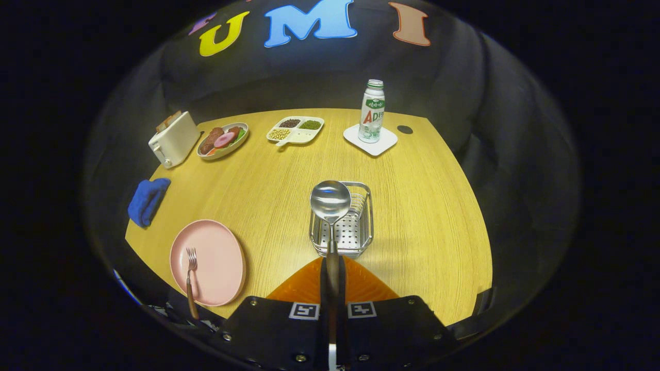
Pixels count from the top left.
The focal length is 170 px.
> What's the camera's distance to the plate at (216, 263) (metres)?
0.217 metres
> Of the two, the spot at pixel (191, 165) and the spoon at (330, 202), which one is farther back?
the spot at pixel (191, 165)
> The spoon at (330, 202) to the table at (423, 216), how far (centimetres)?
20.5 centimetres
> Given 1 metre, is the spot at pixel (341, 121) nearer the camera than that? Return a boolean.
true
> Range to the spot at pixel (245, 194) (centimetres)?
32.3 centimetres
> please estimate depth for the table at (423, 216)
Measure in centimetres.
27.9 centimetres
